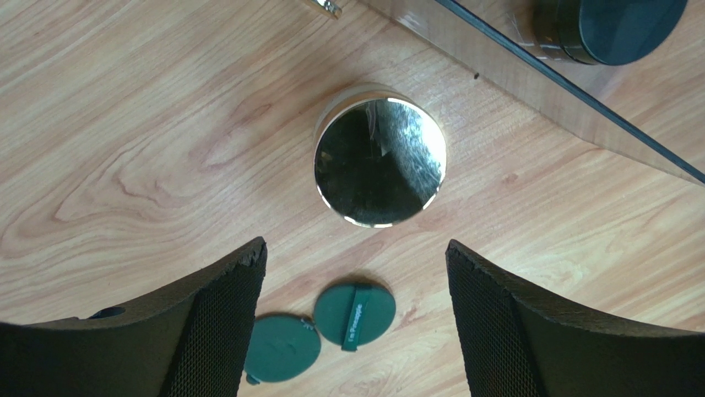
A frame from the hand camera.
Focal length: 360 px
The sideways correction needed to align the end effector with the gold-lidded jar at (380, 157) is one centimetre to the right.
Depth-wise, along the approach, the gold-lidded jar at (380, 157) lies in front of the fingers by two centimetres.
